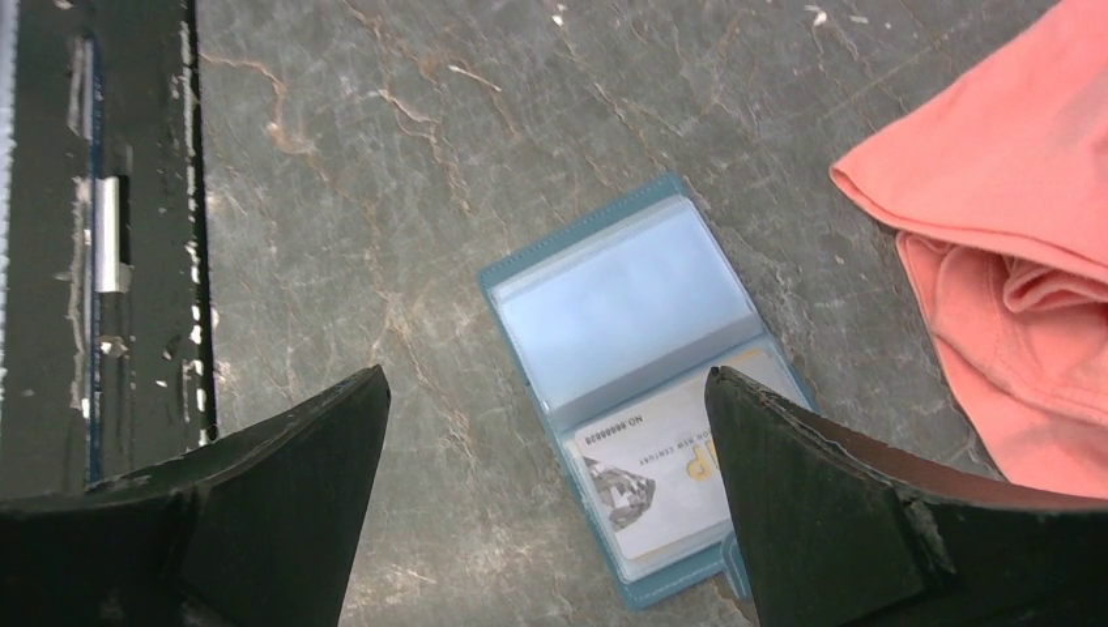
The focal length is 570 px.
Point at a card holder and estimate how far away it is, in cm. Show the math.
Location: (621, 303)
Edges: (551, 440), (768, 336)
Span in pixels = √((768 - 551)² + (440 - 336)²) = 241 px
True span ≈ 10.0 cm
Depth = focal length × true span / span in pixels = 570 × 10.0 / 241 = 23.7 cm
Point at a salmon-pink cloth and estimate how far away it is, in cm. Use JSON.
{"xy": [979, 175], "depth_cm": 22.3}
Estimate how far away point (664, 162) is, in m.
0.27
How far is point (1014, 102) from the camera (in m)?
0.24
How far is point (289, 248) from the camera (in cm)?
28.9
